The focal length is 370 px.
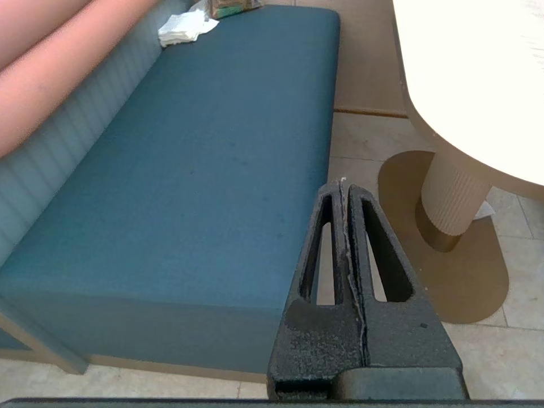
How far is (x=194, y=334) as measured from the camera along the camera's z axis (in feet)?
2.19

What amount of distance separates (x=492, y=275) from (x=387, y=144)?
681 millimetres

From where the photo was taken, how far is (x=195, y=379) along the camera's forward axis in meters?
0.93

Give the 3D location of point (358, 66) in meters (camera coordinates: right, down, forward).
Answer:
(0.368, -0.580, 1.533)

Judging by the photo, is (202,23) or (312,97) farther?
(202,23)

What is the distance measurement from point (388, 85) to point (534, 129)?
1.29m

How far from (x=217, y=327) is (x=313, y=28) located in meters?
0.98

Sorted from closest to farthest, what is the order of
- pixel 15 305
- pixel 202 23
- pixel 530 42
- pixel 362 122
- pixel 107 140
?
pixel 530 42
pixel 15 305
pixel 107 140
pixel 202 23
pixel 362 122

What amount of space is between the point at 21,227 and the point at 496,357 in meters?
1.14

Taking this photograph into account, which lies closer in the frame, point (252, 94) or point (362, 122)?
point (252, 94)

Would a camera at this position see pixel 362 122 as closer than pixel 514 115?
No

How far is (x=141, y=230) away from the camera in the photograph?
0.66 m

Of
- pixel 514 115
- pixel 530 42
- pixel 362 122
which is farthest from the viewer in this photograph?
pixel 362 122

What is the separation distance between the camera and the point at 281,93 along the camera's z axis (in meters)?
0.94

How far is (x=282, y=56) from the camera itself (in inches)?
41.96

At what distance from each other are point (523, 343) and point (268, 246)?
856mm

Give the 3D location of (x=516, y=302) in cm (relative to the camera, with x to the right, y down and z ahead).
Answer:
(74.4, 30.0, 105.2)

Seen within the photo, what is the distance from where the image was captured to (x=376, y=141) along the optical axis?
155.6cm

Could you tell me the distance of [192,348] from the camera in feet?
2.42

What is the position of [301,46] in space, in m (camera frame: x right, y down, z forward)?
(0.090, -0.470, 1.108)

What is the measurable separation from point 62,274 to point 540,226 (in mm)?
1428

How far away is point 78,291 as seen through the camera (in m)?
0.58

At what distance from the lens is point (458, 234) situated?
1.09 meters
